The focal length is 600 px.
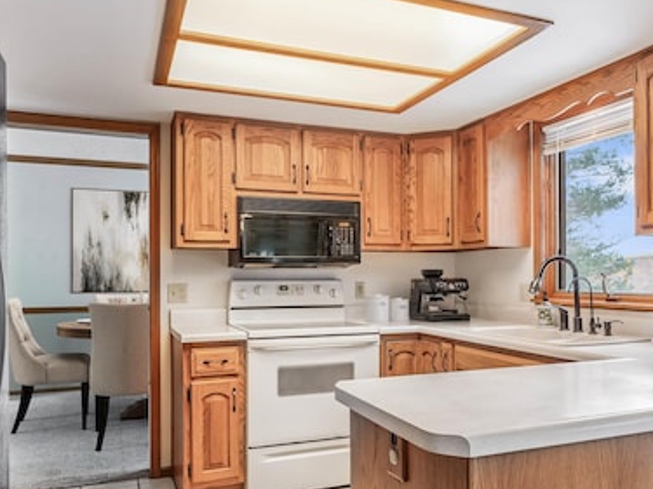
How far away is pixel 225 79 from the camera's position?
297cm

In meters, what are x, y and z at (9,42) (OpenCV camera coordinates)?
(-1.24, -0.79, 2.56)

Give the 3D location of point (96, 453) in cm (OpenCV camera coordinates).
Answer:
(-152, 140, 415)

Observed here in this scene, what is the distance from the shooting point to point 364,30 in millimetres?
2357

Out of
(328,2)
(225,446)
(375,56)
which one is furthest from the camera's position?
(225,446)

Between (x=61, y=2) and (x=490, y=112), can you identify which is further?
(x=490, y=112)

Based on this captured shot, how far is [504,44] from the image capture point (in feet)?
7.97

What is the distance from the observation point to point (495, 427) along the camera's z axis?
111 centimetres

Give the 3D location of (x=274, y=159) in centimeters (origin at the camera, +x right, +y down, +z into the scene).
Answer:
(-30, -51, 370)

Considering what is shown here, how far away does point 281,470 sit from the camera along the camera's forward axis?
3247 mm

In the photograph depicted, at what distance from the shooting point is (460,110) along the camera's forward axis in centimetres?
344

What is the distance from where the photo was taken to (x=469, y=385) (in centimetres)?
151

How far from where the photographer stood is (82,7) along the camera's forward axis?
7.30 ft

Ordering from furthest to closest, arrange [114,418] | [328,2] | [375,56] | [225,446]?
[114,418] > [225,446] > [375,56] > [328,2]

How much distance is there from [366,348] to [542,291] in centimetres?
110

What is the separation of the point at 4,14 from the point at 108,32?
0.34m

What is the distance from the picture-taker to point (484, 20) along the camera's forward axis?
224cm

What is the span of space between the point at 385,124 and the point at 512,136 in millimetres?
786

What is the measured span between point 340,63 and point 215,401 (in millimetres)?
1841

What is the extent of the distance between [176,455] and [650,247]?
9.10 ft

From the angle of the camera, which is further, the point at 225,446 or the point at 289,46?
the point at 225,446

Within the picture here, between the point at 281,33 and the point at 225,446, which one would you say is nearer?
the point at 281,33

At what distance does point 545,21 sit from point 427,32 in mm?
449
